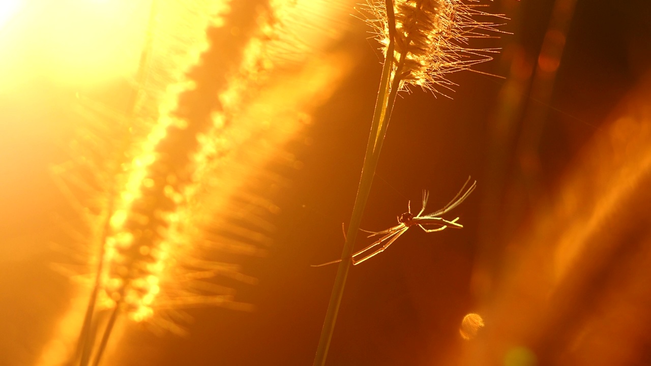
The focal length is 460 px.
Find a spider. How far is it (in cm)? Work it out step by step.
Pixel: (411, 222)
Edges: (313, 266), (476, 185)
Size in the image = sqrt((476 - 313)^2 + (266 - 185)^2) = 182 px
True size ≈ 3.3 cm
Distance = focal length * true size / size in the image = 460 * 3.3 / 182 = 8.3 cm
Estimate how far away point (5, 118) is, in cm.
11.9
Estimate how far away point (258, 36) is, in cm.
6.8
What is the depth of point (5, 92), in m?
0.117
